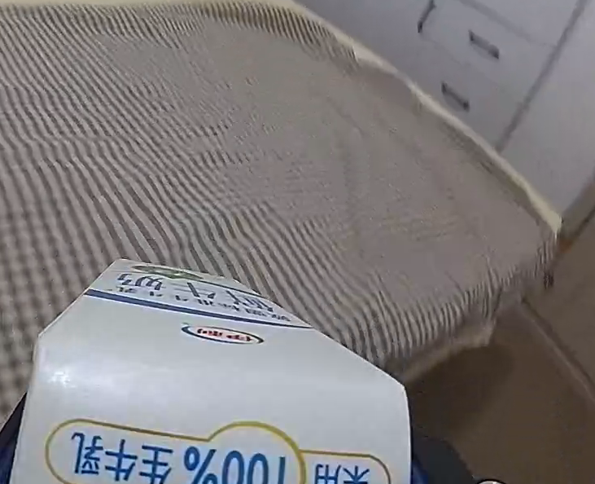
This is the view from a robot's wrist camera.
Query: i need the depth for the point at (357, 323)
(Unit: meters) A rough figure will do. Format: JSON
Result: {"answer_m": 0.43}
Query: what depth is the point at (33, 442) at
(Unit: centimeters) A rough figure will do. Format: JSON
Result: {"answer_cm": 7}
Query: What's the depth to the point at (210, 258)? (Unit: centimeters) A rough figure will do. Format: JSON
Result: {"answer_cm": 40}
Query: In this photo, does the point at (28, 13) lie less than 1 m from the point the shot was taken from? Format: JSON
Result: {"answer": true}
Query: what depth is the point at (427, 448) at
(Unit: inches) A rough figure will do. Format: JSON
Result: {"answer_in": 4}
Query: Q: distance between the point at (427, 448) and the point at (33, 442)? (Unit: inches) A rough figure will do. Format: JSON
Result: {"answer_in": 3}
